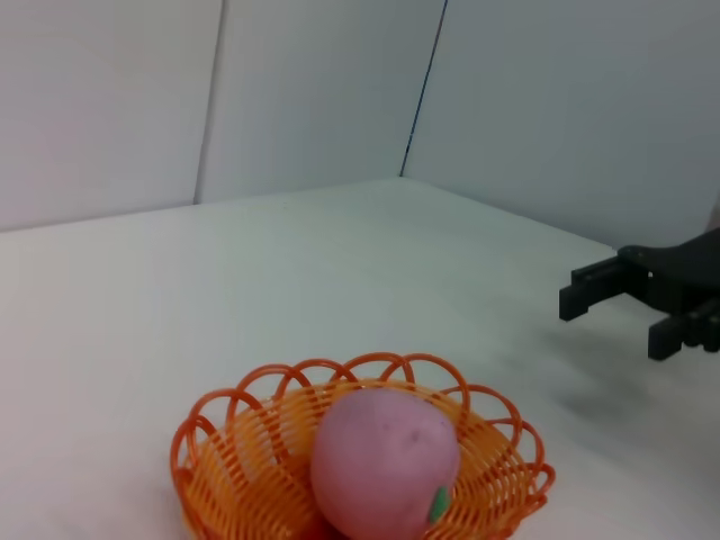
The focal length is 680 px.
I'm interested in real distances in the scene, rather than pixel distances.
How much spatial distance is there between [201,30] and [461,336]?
31.2 cm

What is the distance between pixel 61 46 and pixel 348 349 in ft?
0.902

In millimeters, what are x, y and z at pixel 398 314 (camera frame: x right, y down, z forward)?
(34, 30, 495)

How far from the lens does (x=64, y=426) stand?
304 mm

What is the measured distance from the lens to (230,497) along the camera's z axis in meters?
0.262

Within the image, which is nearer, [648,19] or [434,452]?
[434,452]

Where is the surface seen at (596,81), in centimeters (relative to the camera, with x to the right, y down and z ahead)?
(27.3, -21.5, 77.3)

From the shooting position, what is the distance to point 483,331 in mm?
501

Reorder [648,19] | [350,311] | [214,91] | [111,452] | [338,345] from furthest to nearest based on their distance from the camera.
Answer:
[648,19], [214,91], [350,311], [338,345], [111,452]

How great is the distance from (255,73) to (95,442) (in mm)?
398

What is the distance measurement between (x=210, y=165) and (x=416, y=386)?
0.346 metres

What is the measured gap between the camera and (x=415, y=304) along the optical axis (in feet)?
1.707

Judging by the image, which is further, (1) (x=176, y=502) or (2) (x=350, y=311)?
(2) (x=350, y=311)

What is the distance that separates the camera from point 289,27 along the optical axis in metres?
0.620

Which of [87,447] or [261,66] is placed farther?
[261,66]

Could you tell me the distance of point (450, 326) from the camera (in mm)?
494

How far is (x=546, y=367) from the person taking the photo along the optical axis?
46.6 centimetres

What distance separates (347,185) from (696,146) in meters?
0.383

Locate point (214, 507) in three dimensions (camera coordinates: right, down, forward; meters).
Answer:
(-0.050, 0.085, 0.249)

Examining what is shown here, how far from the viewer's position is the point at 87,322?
1.281 feet

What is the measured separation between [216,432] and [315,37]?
1.571ft

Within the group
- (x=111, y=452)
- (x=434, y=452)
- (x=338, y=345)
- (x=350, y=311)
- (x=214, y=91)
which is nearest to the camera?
(x=434, y=452)

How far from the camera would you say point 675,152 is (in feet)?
2.483
